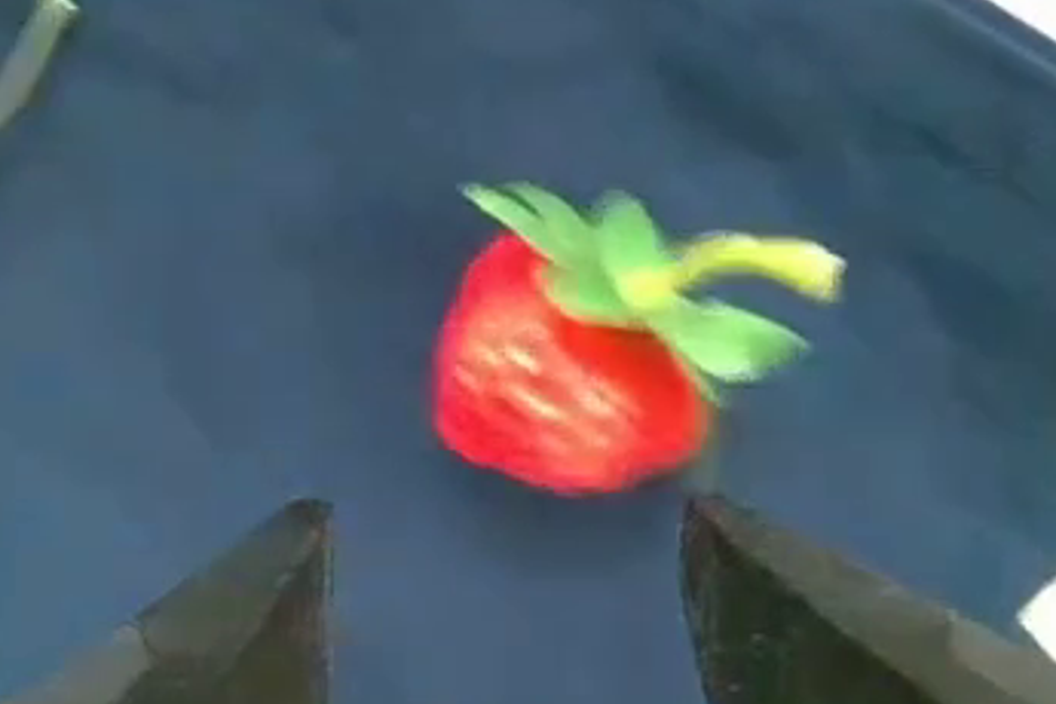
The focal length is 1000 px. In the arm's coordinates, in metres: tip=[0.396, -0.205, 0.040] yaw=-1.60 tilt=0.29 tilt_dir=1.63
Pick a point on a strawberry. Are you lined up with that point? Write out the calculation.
Strawberry: pixel (567, 381)
Going straight down, the gripper lands at: (542, 484)
Gap right in the image ≈ 0.002 m
Gap up in the image ≈ 0.013 m
Image right, in the arm's axes = (cos(yaw), sin(yaw)) = (cos(-1.60), sin(-1.60)) = (-0.029, -1.000)
Image up, in the arm's axes = (-sin(yaw), cos(yaw)) = (1.000, -0.029)
Move = gap right × image right + gap up × image up = 0.002 × (-0.029, -1.000) + 0.013 × (1.000, -0.029) = (0.013, -0.002) m
Target = tip + move = (0.396, -0.205) + (0.013, -0.002) = (0.409, -0.207) m
Length of the move = √(0.013² + (-0.002)²) = 0.013 m
Lined up (within 0.02 m)? 0.013 < 0.02, so yes
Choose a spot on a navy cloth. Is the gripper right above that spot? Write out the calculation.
Navy cloth: pixel (194, 273)
Going straight down, the gripper lands at: (542, 484)
Gap right in the image ≈ -0.056 m
Gap up in the image ≈ 0.015 m
Image right, in the arm's axes = (cos(yaw), sin(yaw)) = (cos(-1.60), sin(-1.60)) = (-0.029, -1.000)
Image up, in the arm's axes = (-sin(yaw), cos(yaw)) = (1.000, -0.029)
Move = gap right × image right + gap up × image up = -0.056 × (-0.029, -1.000) + 0.015 × (1.000, -0.029) = (0.017, 0.056) m
Target = tip + move = (0.396, -0.205) + (0.017, 0.056) = (0.413, -0.149) m
Length of the move = √(0.017² + 0.056²) = 0.059 m
Lined up (within 0.02 m)? 0.059 ≥ 0.02, so no
